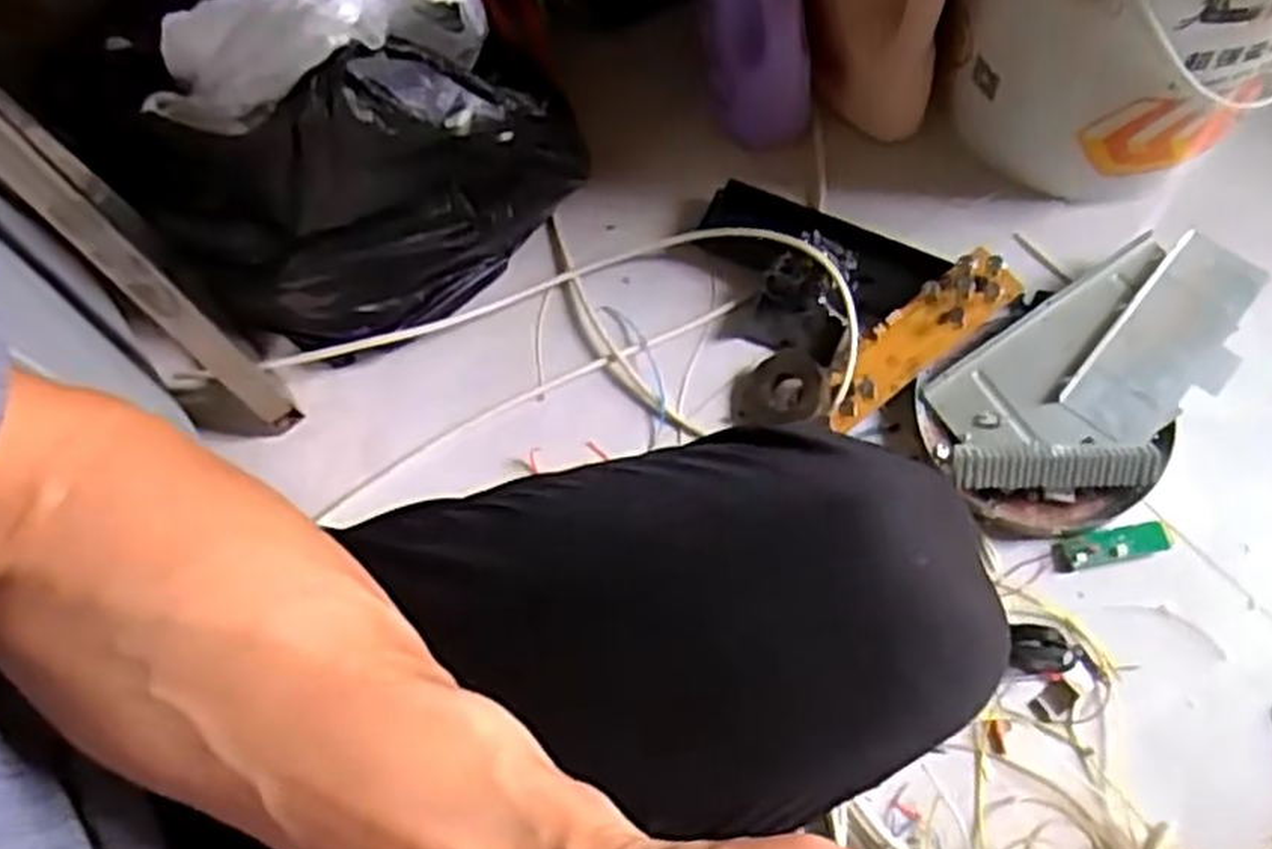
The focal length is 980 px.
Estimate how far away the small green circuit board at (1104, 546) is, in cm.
75.6
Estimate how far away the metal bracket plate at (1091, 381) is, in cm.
79.4
